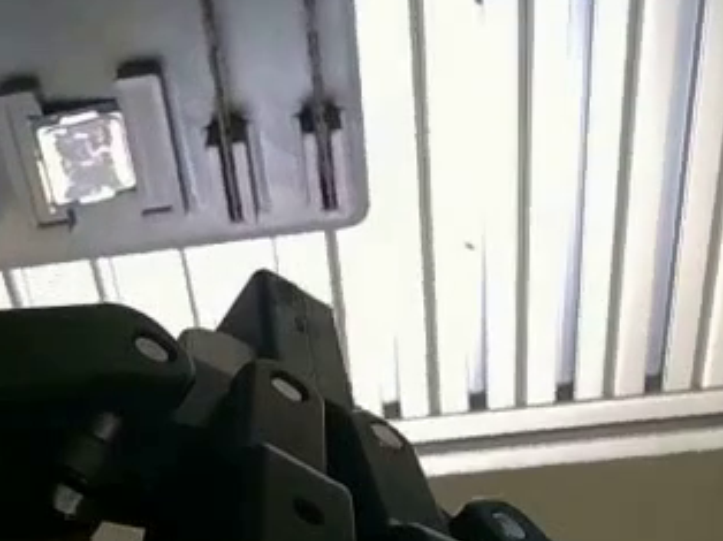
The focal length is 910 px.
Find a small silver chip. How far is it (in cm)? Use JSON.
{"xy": [84, 159], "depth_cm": 34.8}
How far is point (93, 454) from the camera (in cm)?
10.5
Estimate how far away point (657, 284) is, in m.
0.39
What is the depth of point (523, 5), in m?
0.33
